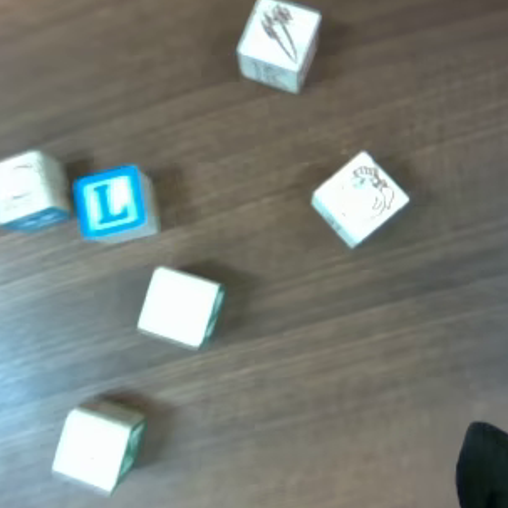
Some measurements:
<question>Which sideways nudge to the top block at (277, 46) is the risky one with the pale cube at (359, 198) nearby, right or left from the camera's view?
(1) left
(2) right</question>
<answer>2</answer>
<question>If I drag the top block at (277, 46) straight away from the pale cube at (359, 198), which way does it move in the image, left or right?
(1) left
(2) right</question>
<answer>1</answer>
